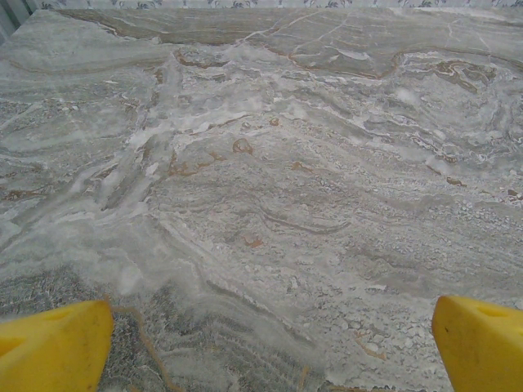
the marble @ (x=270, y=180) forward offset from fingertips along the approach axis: 0.12 m
